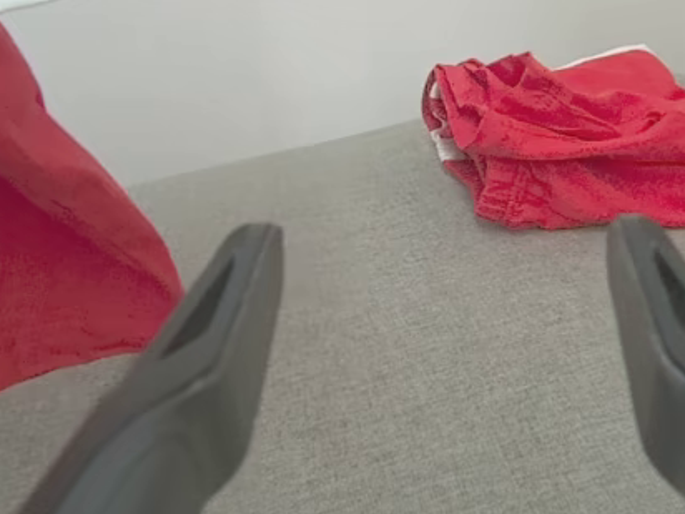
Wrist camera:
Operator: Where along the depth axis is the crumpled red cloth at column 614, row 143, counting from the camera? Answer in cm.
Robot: Roughly 33.6 centimetres from the viewpoint.
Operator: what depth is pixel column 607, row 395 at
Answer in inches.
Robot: The depth is 10.6 inches.
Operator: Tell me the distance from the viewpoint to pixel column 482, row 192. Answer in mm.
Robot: 356 millimetres.
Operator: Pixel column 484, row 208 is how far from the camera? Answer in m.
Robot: About 0.354 metres.
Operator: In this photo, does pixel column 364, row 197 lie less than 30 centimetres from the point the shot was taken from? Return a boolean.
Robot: false
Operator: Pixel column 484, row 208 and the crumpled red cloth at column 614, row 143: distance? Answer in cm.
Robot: It's about 6.3 centimetres.
